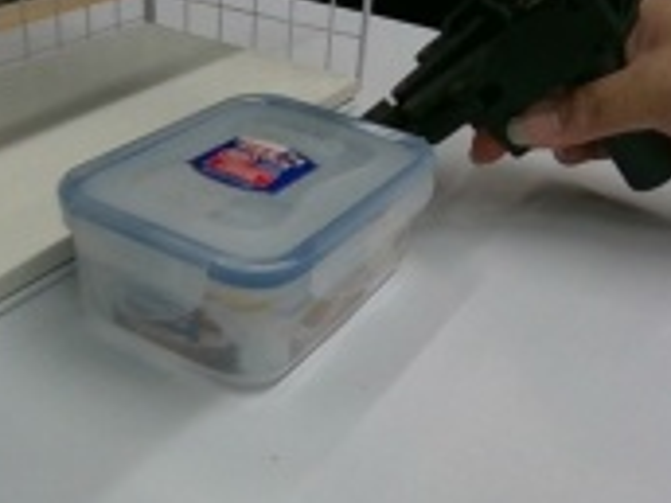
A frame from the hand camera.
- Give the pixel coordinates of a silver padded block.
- I don't see the silver padded block anywhere in the frame.
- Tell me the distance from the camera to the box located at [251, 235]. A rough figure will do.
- approximately 255 mm
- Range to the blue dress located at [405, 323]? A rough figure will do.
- I can't find the blue dress in this picture.
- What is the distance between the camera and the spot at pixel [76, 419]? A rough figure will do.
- approximately 250 mm
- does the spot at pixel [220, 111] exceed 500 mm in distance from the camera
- no
